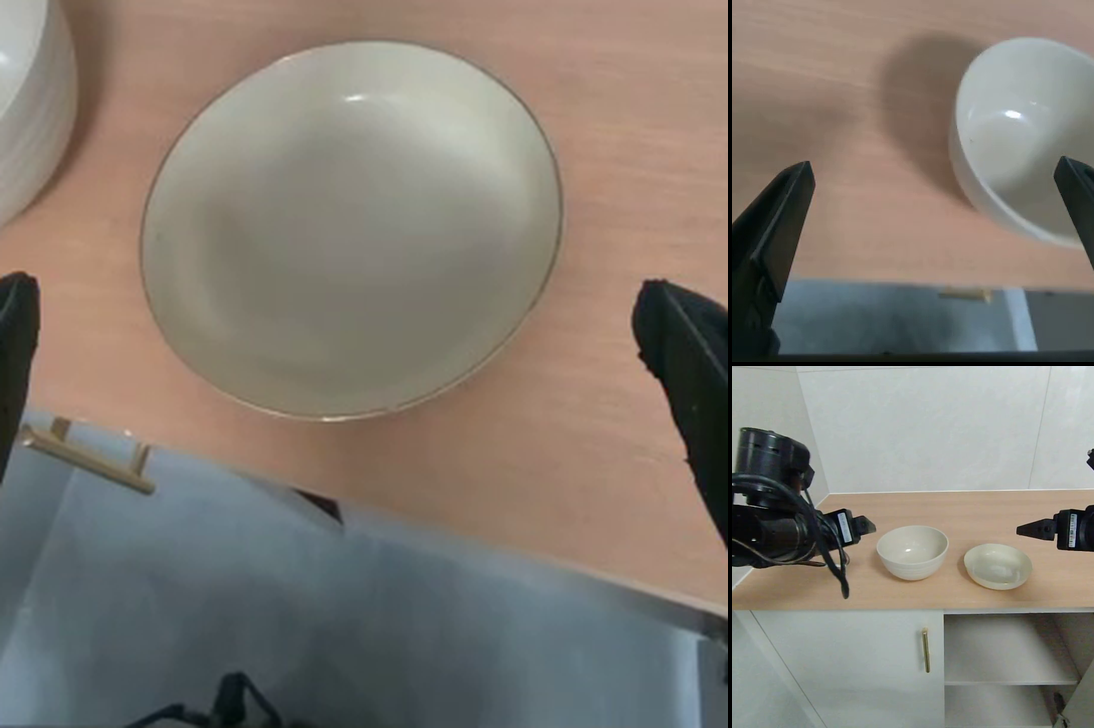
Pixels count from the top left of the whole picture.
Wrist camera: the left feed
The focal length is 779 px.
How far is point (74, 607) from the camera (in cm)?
104.4
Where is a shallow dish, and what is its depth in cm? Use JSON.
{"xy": [355, 227], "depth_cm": 26.1}
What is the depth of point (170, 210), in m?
0.271
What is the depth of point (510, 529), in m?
0.221
